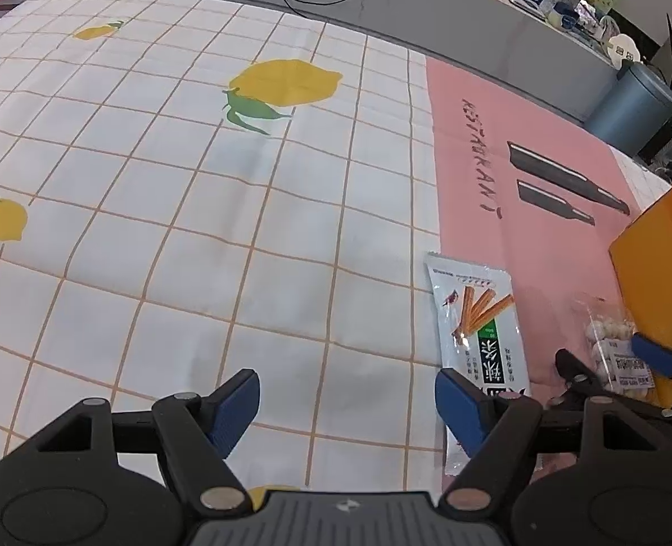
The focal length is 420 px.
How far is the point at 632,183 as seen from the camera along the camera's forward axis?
449 mm

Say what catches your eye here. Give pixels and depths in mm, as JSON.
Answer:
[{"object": "worktop", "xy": [120, 251], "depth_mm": 214}]

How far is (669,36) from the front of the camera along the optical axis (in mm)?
1215

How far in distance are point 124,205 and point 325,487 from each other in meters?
0.195

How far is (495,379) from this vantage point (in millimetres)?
234

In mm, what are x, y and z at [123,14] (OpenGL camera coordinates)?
(-228, 275, -343)

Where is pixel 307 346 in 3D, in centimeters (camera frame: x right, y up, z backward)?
(-1.5, -3.8, -21.8)

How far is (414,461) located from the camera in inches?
7.83

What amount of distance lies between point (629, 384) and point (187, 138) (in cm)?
36.6

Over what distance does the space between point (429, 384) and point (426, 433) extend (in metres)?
0.028

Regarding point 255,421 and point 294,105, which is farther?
point 294,105

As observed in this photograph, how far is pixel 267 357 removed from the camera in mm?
209

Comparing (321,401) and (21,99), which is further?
(21,99)

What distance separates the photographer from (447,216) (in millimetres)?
300

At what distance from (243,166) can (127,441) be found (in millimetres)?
220

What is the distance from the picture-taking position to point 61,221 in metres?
0.212

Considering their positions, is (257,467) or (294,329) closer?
(257,467)

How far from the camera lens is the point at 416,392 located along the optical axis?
8.69 inches
